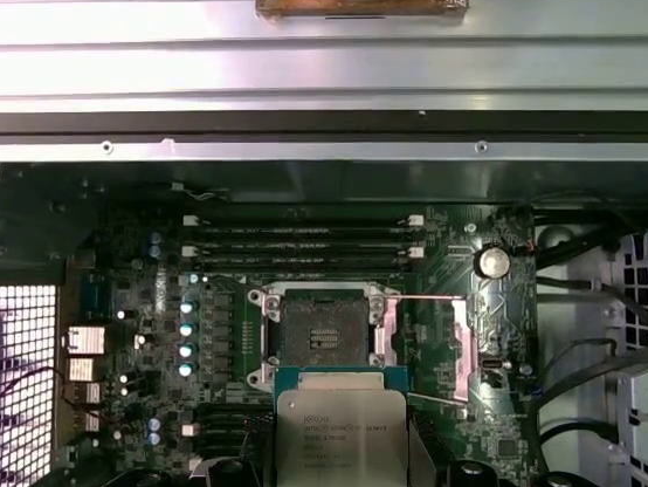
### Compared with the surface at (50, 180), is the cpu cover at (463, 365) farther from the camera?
yes

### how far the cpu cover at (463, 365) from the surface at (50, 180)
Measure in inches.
about 10.5in

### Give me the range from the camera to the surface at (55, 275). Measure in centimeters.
about 27.6cm

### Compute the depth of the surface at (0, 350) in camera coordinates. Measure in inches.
about 8.9in

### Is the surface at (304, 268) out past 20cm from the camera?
yes

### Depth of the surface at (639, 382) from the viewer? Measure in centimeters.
about 22.9cm

